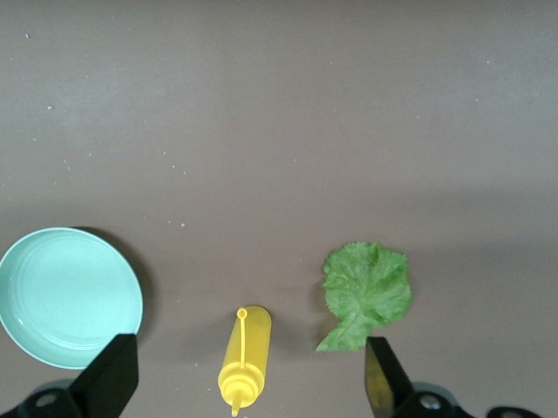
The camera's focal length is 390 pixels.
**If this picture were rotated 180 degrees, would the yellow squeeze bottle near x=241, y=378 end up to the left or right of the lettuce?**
Right

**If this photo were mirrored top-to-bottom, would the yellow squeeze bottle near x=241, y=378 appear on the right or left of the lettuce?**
Left

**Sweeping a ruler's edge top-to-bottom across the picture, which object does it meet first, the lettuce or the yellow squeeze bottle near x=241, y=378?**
The lettuce

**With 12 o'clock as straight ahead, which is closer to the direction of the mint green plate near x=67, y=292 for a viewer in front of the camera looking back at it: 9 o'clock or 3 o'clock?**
3 o'clock

